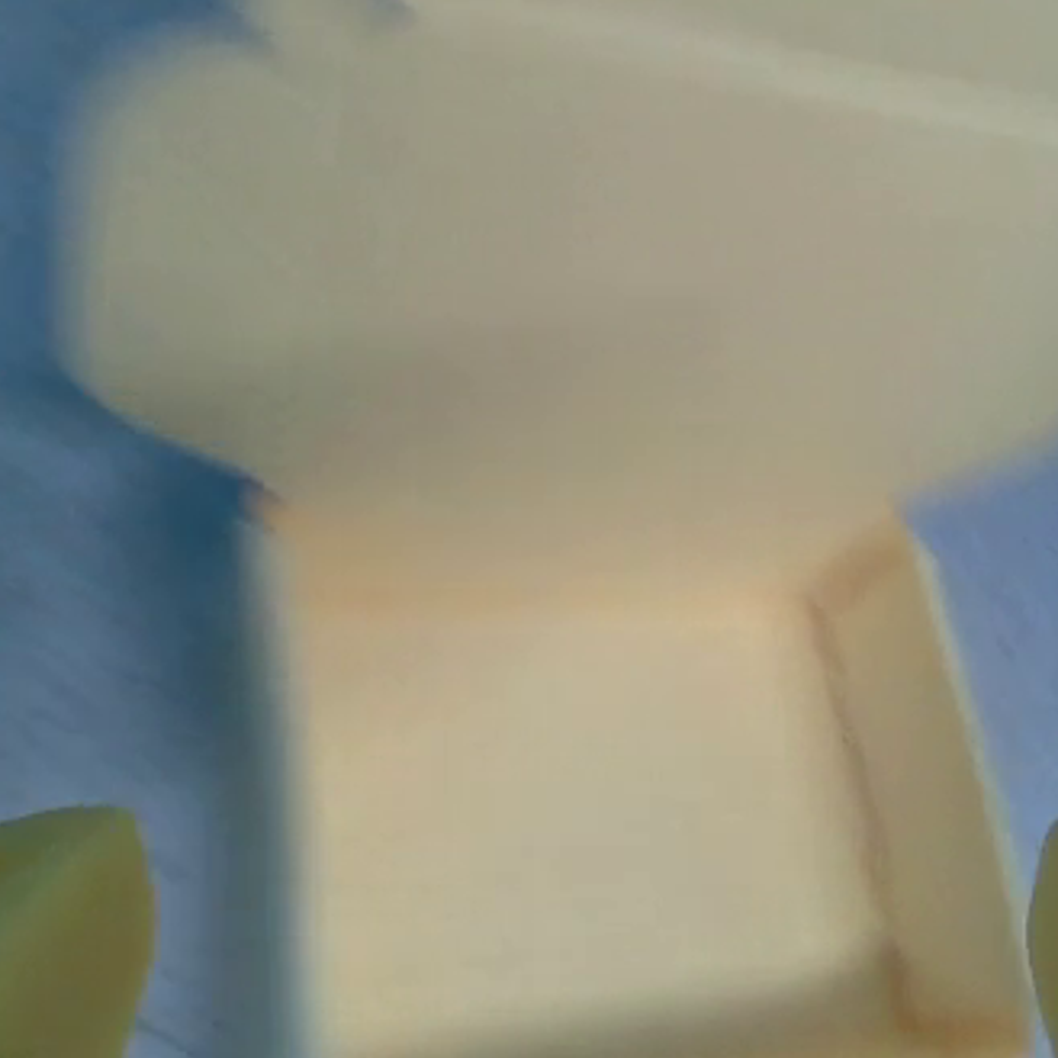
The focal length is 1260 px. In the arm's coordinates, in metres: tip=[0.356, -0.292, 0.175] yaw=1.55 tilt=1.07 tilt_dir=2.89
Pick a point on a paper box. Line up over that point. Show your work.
Paper box: at (683, 194)
Spot straight below the gripper: (252, 1041)
Gap right in the picture ≈ 0.033 m
Gap up in the picture ≈ 0.113 m
Picture right, in the arm's axes = (cos(yaw), sin(yaw)) = (cos(1.55), sin(1.55)) = (0.021, 1.000)
Picture up, in the arm's axes = (-sin(yaw), cos(yaw)) = (-1.000, 0.021)
Move = gap right · picture right + gap up · picture up = 0.033 · (0.021, 1.000) + 0.113 · (-1.000, 0.021) = (-0.112, 0.035) m
New position = tip + move = (0.356, -0.292) + (-0.112, 0.035) = (0.244, -0.257) m
Length of the move = √((-0.112)² + 0.035²) = 0.117 m
Lined up to begin with (within 0.02 m)? 0.117 ≥ 0.02, so no
